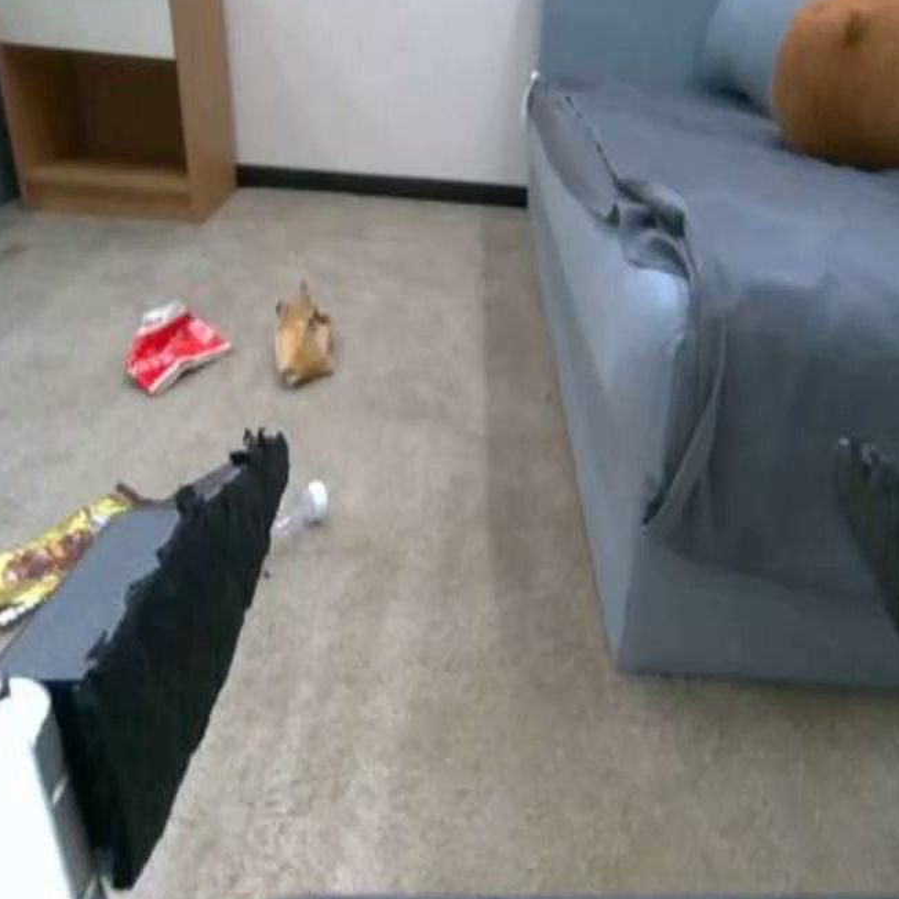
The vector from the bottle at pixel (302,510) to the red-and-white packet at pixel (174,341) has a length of 45 centimeters.
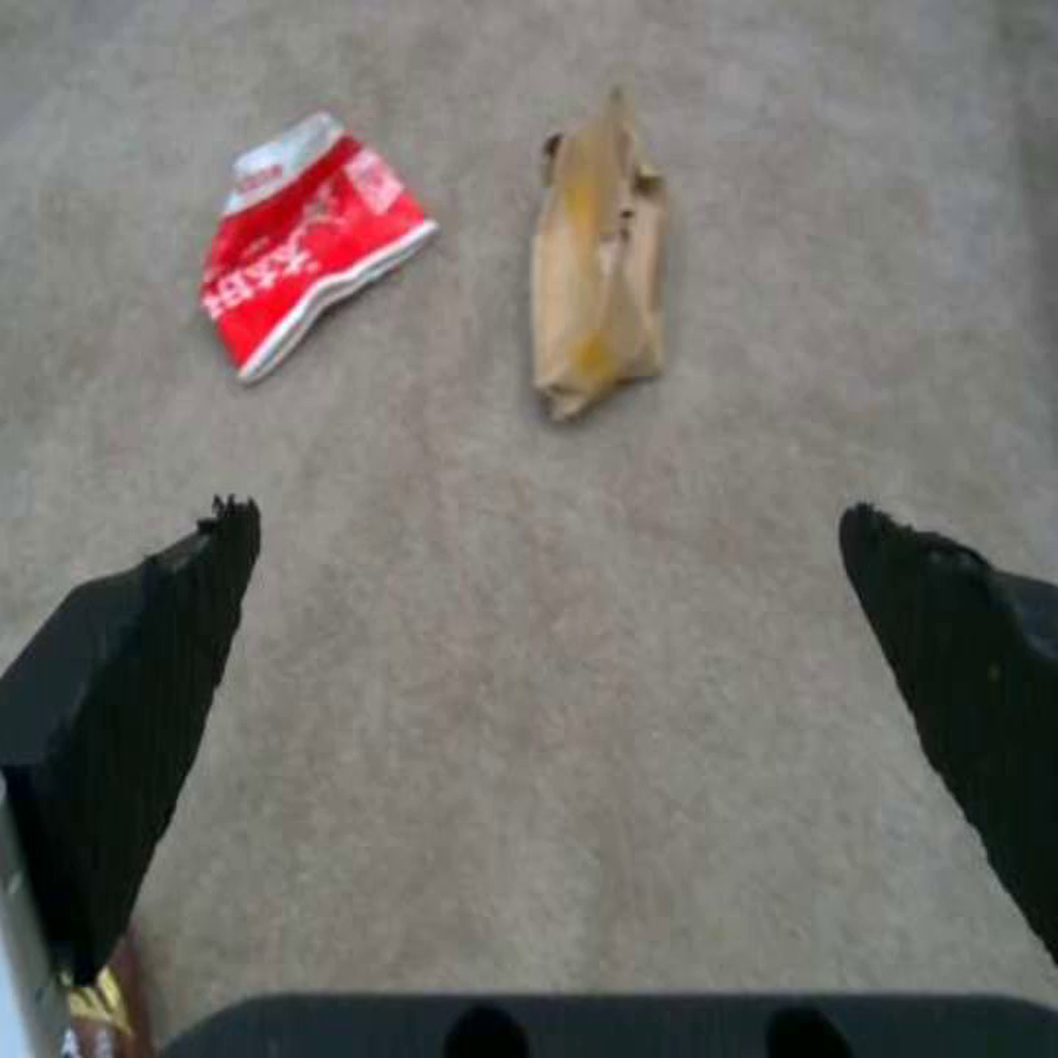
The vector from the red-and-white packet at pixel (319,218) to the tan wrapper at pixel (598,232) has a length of 19 centimeters.
